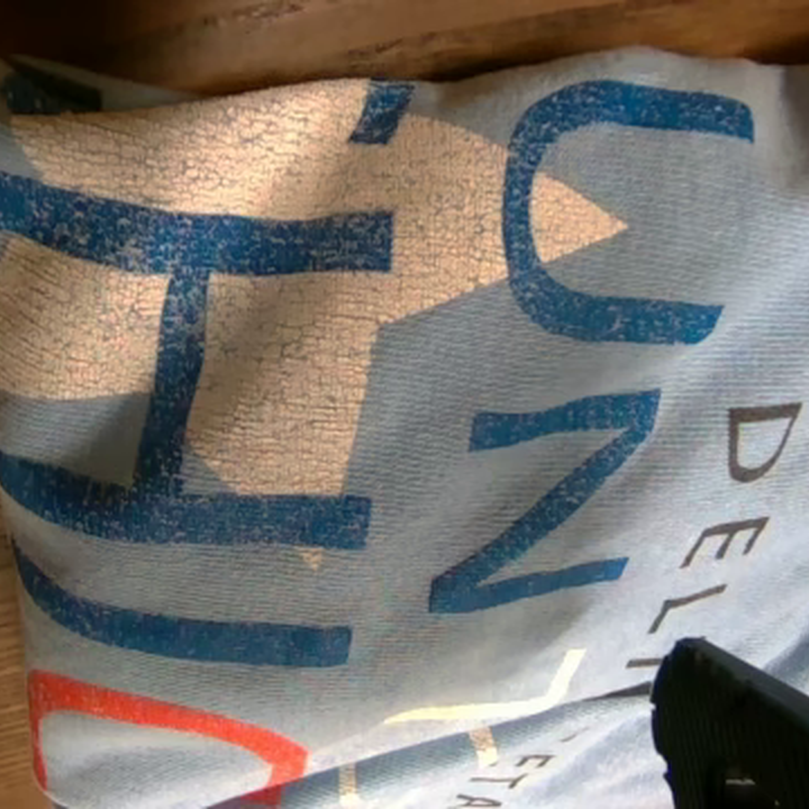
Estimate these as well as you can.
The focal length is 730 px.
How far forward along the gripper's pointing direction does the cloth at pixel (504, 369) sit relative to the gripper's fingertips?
7 millimetres more.
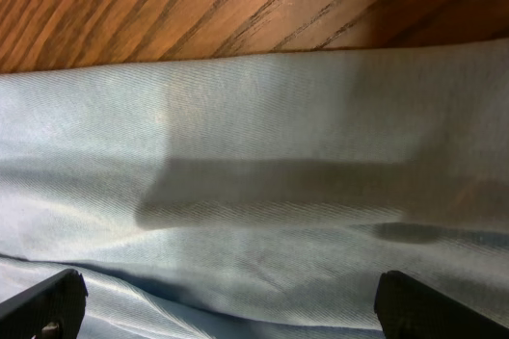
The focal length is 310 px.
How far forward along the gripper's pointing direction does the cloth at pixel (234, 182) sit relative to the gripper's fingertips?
37 millimetres more.
